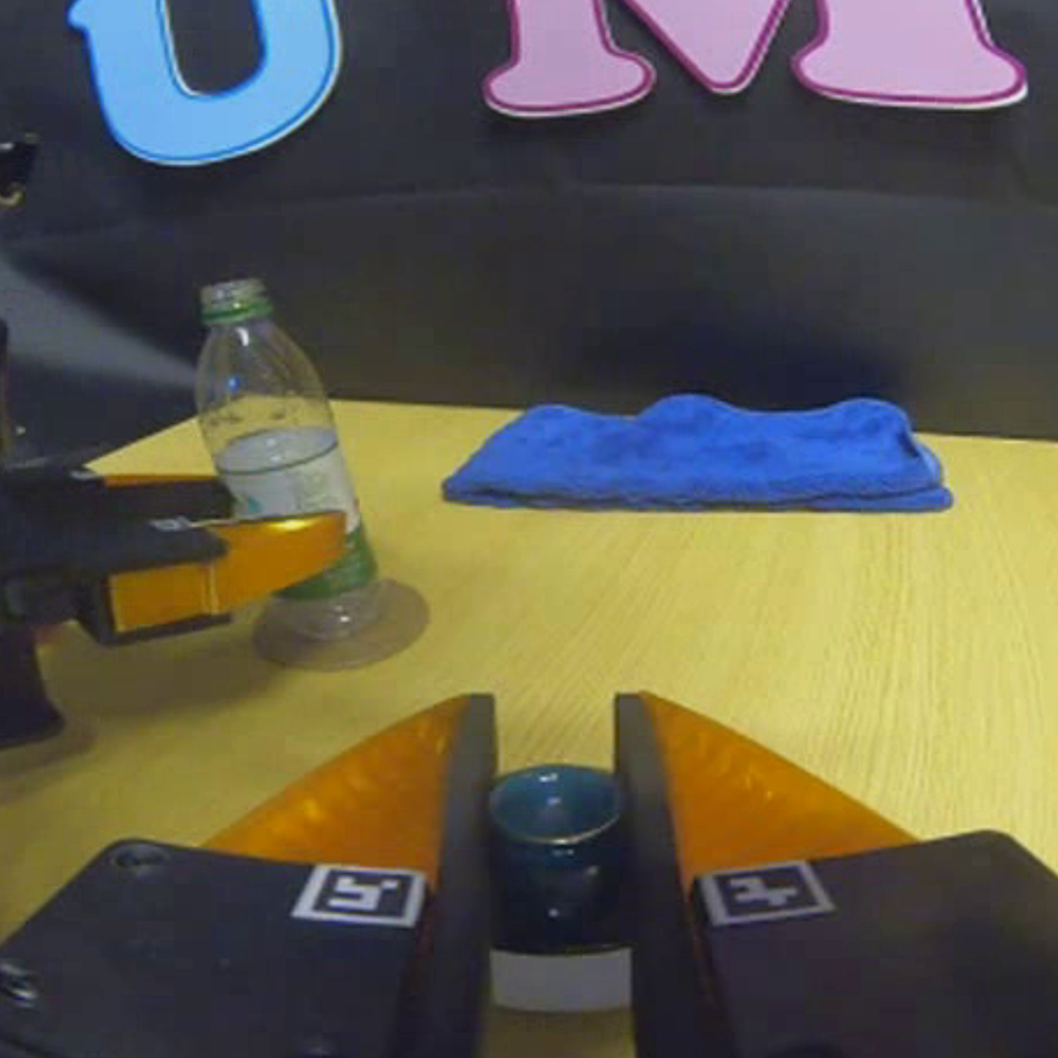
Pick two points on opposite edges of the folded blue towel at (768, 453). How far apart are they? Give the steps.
True span ≈ 34.8 cm
Endpoints: (474, 453), (933, 453)
Span in the image = 933 − 474 = 459 px
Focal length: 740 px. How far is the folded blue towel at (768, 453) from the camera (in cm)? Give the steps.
Distance from the camera = focal length × true span / span in the image = 740 × 34.8 / 459 = 56.1 cm
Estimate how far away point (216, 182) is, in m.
0.647
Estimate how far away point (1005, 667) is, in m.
0.304
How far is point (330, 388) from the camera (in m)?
0.778
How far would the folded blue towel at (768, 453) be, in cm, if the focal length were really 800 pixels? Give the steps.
Distance from the camera = focal length × true span / span in the image = 800 × 34.8 / 459 = 60.7 cm
